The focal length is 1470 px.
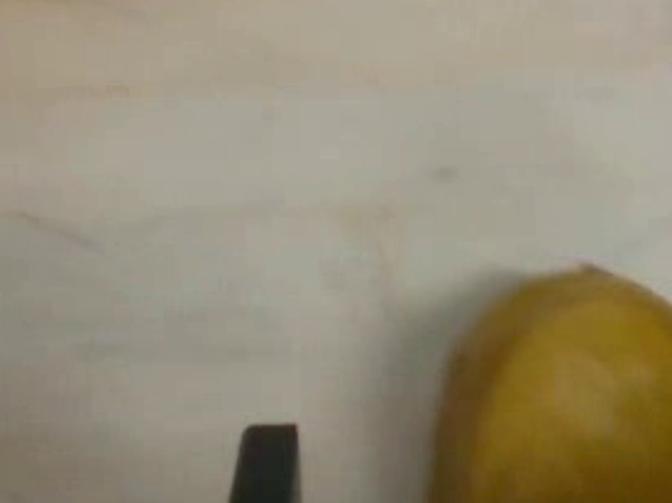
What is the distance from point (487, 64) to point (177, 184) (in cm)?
7.0

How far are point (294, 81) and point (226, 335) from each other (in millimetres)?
55

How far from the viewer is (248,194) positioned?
11.97 inches

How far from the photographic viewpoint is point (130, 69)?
30.8 centimetres

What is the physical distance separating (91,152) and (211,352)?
48 millimetres

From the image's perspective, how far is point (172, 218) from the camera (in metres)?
0.302

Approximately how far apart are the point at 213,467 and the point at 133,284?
0.133 ft

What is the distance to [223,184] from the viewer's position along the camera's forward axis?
30.4 cm

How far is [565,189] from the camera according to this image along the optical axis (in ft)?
1.005

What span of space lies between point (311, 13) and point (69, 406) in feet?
0.313

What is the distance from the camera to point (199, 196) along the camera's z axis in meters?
0.303

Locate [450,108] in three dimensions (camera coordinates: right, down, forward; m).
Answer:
(0.024, -0.030, 0.309)

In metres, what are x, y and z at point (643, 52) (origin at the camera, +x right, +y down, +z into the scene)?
(0.065, -0.042, 0.312)

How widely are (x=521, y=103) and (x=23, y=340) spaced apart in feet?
0.371

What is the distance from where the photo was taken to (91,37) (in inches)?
12.16

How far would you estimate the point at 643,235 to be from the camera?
0.305 meters

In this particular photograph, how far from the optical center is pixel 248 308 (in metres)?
0.299

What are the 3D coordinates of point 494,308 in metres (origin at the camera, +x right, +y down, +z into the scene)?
(0.031, 0.011, 0.290)
